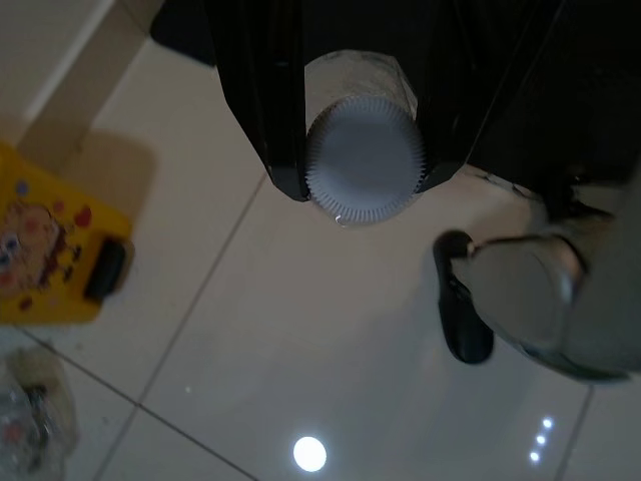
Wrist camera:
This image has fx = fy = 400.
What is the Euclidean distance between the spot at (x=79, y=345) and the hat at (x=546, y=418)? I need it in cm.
not found
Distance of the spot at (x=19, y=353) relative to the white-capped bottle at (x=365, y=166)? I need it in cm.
73.7
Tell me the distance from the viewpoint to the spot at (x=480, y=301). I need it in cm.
35.1
